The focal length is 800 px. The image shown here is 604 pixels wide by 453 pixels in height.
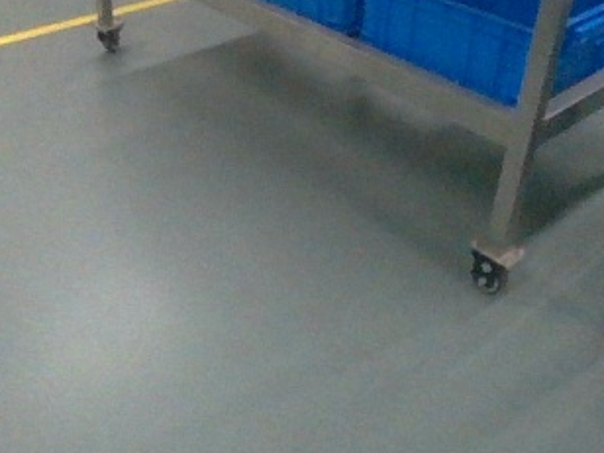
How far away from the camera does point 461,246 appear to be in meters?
1.762

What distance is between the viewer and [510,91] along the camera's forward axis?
4.789 feet

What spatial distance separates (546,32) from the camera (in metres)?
1.310

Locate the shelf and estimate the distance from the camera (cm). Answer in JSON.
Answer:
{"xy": [553, 12], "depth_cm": 128.5}

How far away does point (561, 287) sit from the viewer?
65.90 inches

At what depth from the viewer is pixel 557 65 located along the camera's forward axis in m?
1.450

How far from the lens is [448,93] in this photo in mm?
1515

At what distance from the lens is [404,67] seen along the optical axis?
1584 millimetres

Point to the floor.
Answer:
(189,250)

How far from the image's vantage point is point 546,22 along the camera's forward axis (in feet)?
4.266
